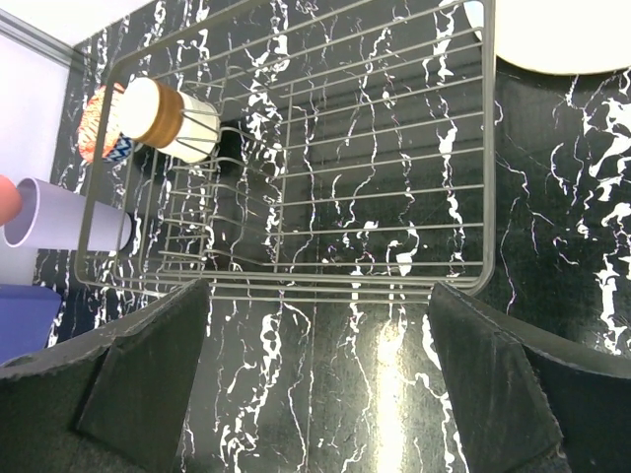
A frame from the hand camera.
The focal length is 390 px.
If you measured straight from the surface at (x=407, y=222) to the surface at (x=260, y=201) with a ruler, what would you get? (Unit: meters) Number only.
0.171
Say whether the surface at (x=6, y=186) is located less than 0.2 m from the camera that shot this.
no
Which is closest to the camera between the surface at (x=35, y=71) and the surface at (x=302, y=126)?
surface at (x=302, y=126)
Give me the range from the camera to the surface at (x=260, y=201). (Unit: meters) Number only.
0.432
I want to know how far the surface at (x=443, y=102) is from the camera. (Unit: meters) Number only.
0.344
